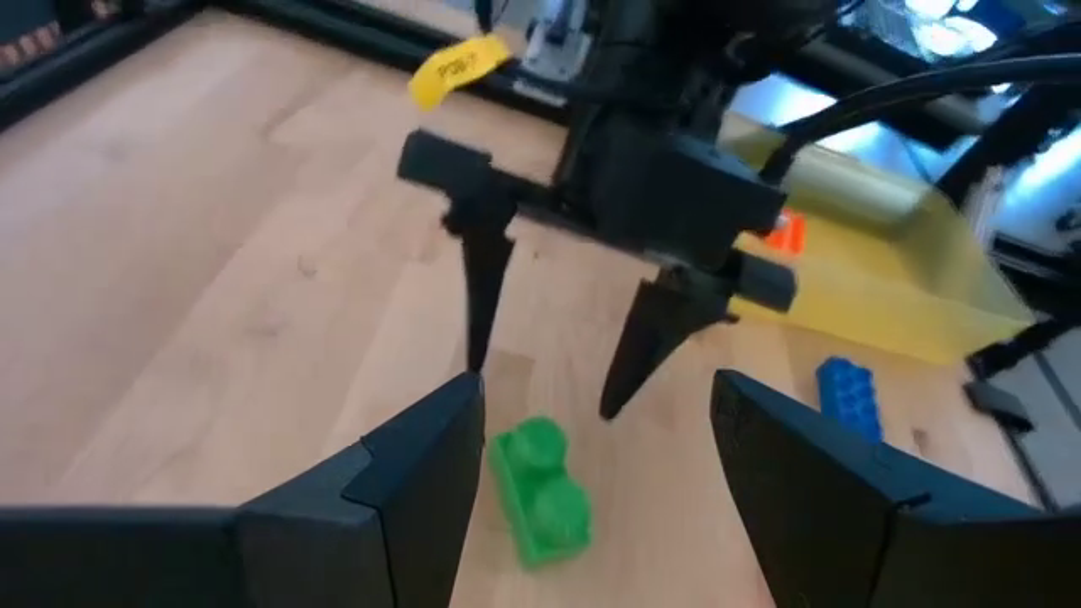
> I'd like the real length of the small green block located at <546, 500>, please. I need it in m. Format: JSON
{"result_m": 0.063}
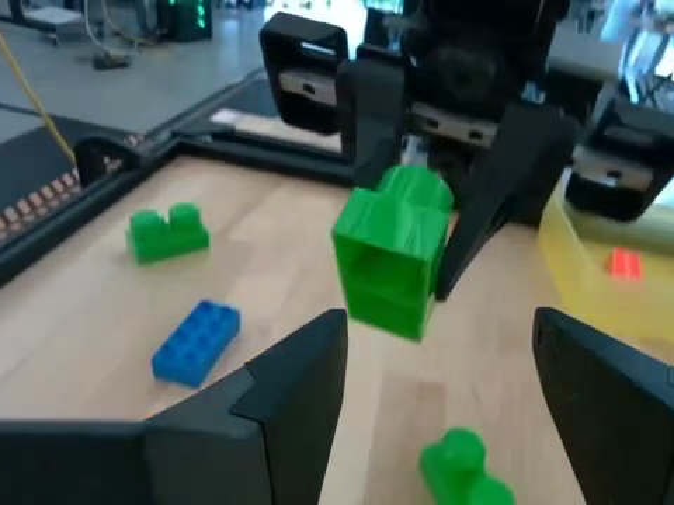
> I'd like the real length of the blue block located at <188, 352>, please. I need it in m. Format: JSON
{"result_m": 0.063}
